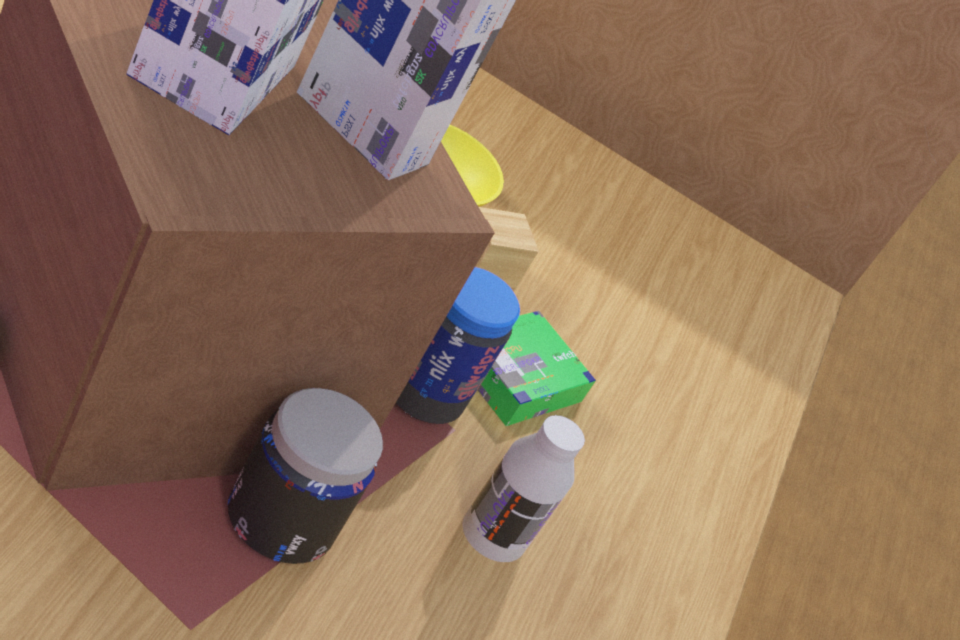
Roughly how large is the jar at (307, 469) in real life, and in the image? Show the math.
Physical span ≈ 11.5 cm
Edges: (258, 552), (350, 398)
Apparent span = √((350 − 258)² + (552 − 398)²) = 179 px
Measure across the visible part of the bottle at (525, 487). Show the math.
Physical span ≈ 4.8 cm
Edges: (497, 467), (555, 508)
Apparent span = √((555 − 497)² + (508 − 467)²) = 71 px
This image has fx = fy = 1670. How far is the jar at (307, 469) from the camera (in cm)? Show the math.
Depth = focal length × physical span / apparent span = 1670 × 11.5 / 179 = 107.3 cm
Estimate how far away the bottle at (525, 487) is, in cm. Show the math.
Depth = focal length × physical span / apparent span = 1670 × 4.8 / 71 = 112.9 cm
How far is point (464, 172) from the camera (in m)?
1.454
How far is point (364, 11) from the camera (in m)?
0.990
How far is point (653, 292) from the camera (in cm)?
146.5
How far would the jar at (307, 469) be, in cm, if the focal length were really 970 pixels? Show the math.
Depth = focal length × physical span / apparent span = 970 × 11.5 / 179 = 62.3 cm
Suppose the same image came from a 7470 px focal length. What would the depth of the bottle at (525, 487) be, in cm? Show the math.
Depth = focal length × physical span / apparent span = 7470 × 4.8 / 71 = 505.0 cm
